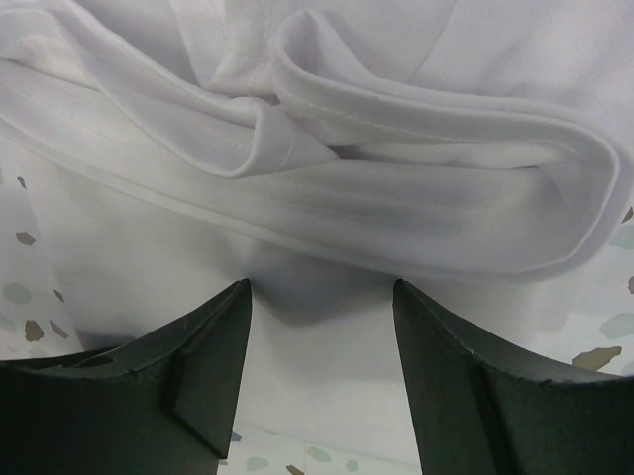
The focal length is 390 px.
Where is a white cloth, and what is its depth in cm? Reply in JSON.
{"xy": [476, 118], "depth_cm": 10.6}
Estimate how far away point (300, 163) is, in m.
0.12
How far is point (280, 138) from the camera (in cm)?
11.6
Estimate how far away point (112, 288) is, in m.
0.18
